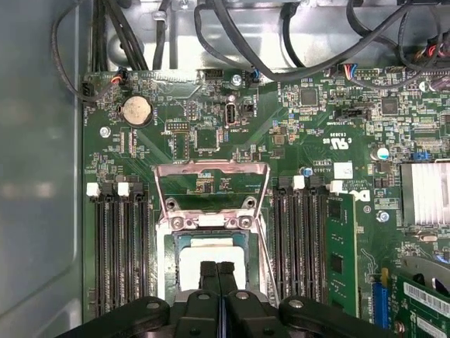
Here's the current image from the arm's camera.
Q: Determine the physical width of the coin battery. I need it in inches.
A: 0.8
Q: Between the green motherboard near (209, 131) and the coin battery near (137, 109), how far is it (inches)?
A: 2.1
